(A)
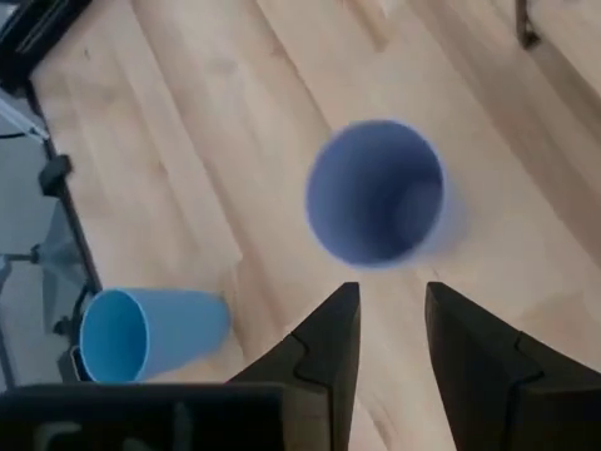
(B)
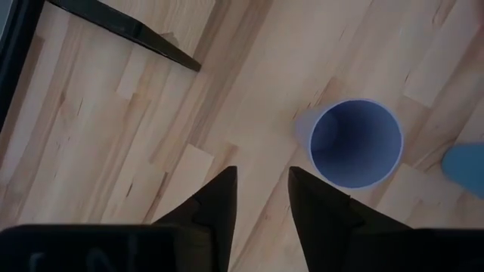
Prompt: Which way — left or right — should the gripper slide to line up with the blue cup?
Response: right

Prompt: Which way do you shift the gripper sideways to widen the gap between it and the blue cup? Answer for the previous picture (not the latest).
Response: right

